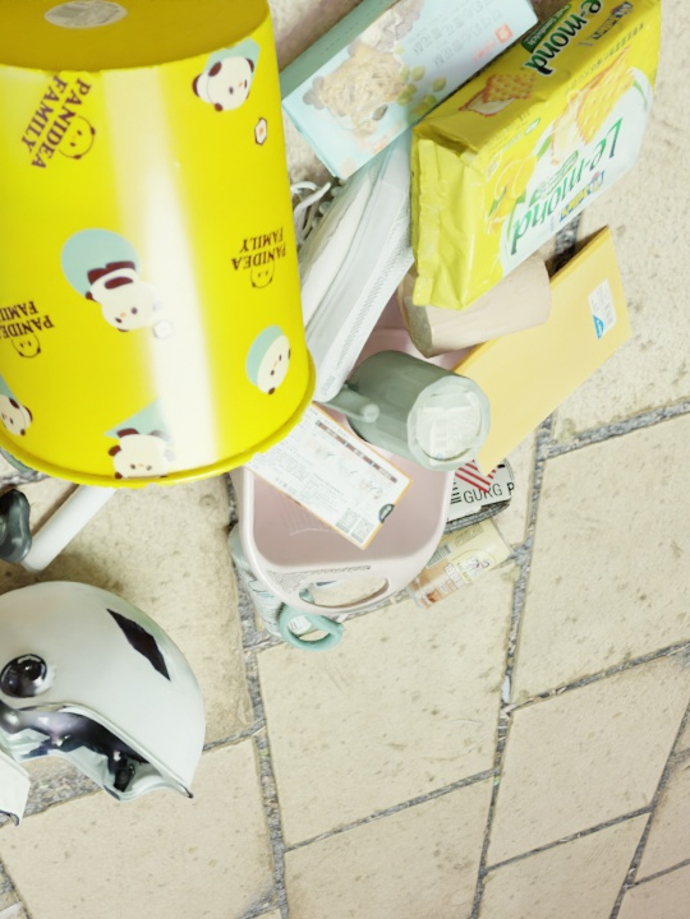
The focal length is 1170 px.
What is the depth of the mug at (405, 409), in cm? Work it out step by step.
Edge pixels: (346, 382), (484, 442)
Physical span parallel to the image plane ≈ 12.2 cm
Apparent span = √((484 - 346)² + (442 - 382)²) = 150 px
Distance = focal length × physical span / apparent span = 1170 × 12.2 / 150 = 95.2 cm
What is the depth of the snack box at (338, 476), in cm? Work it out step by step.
Edge pixels: (253, 457), (371, 541)
Physical span parallel to the image plane ≈ 12.1 cm
Apparent span = √((371 - 253)² + (541 - 457)²) = 145 px
Distance = focal length × physical span / apparent span = 1170 × 12.1 / 145 = 97.6 cm
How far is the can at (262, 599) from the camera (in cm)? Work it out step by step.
Edge pixels: (227, 539), (328, 645)
Physical span parallel to the image plane ≈ 14.4 cm
Apparent span = √((328 - 227)² + (645 - 539)²) = 146 px
Distance = focal length × physical span / apparent span = 1170 × 14.4 / 146 = 115.4 cm
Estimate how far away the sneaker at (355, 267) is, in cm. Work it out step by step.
Edge pixels: (408, 130), (317, 401)
Physical span parallel to the image plane ≈ 21.7 cm
Apparent span = √((408 - 317)² + (401 - 130)²) = 286 px
Distance = focal length × physical span / apparent span = 1170 × 21.7 / 286 = 88.8 cm
